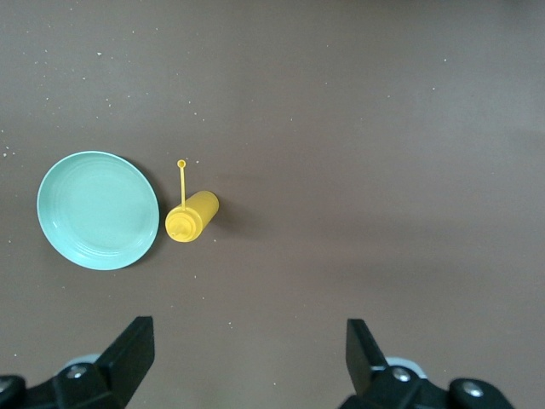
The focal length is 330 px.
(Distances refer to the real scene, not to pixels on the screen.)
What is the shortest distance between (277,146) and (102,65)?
30.3cm

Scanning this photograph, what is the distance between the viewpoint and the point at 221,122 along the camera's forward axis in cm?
53.3

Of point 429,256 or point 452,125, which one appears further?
point 429,256

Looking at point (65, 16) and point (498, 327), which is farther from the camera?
point (498, 327)

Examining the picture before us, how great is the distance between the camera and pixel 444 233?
0.571m

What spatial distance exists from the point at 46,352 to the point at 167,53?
581 millimetres

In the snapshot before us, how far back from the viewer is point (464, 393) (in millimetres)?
93

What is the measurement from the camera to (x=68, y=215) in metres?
0.552

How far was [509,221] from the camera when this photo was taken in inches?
22.40

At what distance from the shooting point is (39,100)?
524 millimetres

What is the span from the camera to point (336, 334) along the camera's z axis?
60.5 centimetres

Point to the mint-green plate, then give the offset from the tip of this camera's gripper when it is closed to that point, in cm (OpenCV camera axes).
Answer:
(98, 210), offset (-28.7, -5.1, 38.9)

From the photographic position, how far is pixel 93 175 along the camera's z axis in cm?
54.0

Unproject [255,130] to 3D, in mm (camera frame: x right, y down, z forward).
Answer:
(-30, -122, 536)

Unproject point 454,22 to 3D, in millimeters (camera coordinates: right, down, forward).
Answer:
(280, -286, 509)

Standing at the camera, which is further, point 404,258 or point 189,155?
point 404,258

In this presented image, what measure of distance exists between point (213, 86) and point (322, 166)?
0.217 metres

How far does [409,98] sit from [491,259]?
12.67 inches
